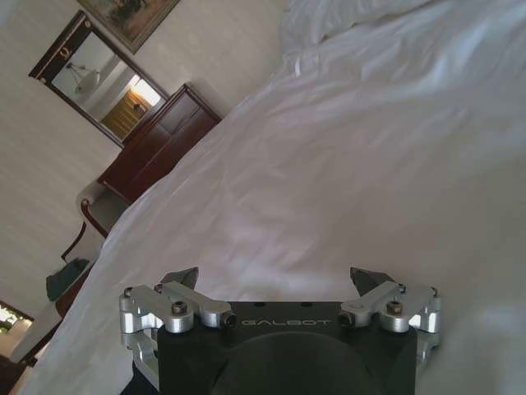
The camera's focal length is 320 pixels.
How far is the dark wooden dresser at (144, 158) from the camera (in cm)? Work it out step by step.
Real size ~ 112.5 cm
Edge pixels: (112, 191), (202, 101)
Size in pixels = sqrt((202 - 112)**2 + (191 - 101)**2) = 127 px
Depth = focal length * real size / size in pixels = 320 * 112.5 / 127 = 283.5 cm
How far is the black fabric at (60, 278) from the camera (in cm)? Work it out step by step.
Real size ~ 46.6 cm
Edge pixels: (46, 293), (81, 259)
Size in pixels = sqrt((81 - 46)**2 + (293 - 259)**2) = 49 px
Depth = focal length * real size / size in pixels = 320 * 46.6 / 49 = 304.3 cm
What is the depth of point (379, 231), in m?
0.234
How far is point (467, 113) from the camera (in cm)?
24.7
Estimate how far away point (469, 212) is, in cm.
18.5
